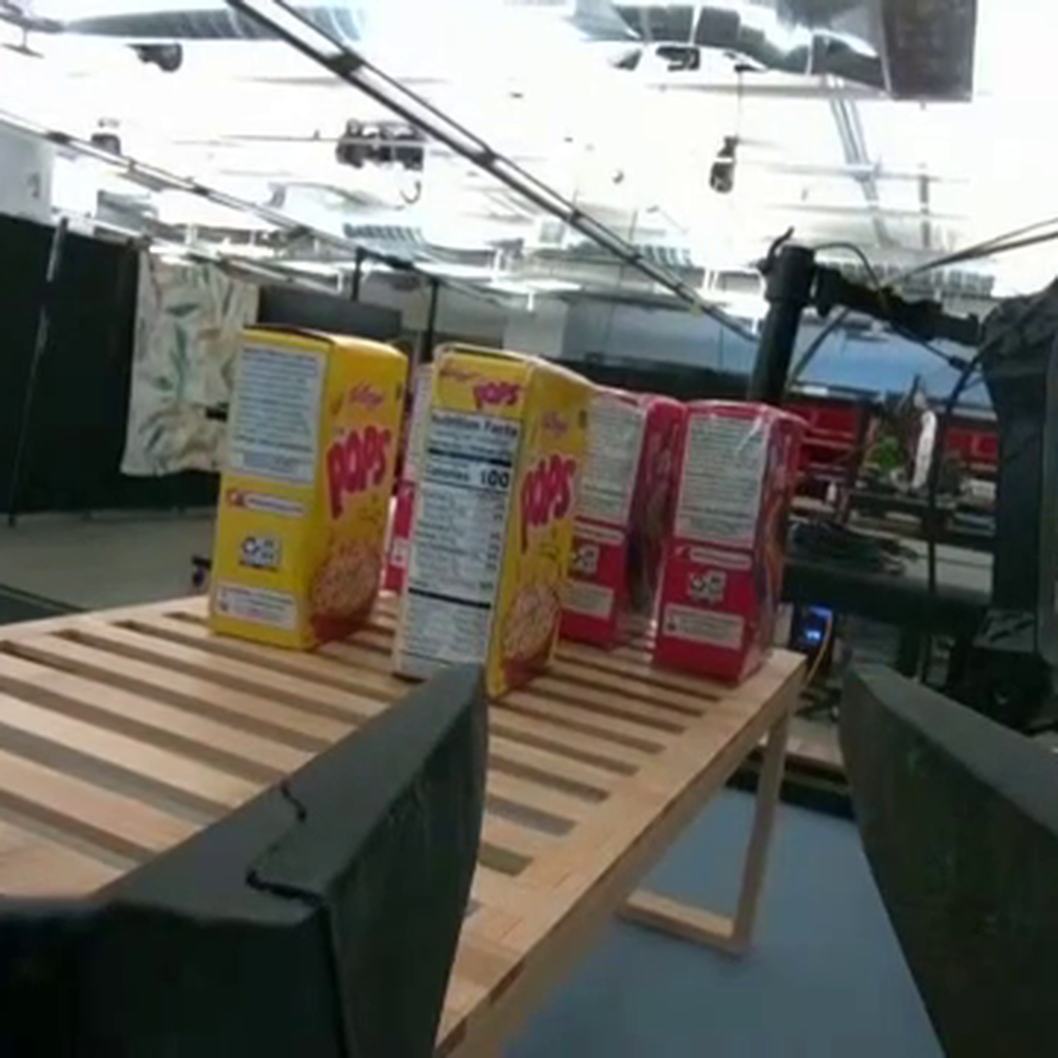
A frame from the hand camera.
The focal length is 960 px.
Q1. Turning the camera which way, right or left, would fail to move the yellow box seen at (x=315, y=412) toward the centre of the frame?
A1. right

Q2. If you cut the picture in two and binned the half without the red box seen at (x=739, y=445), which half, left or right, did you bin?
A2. left

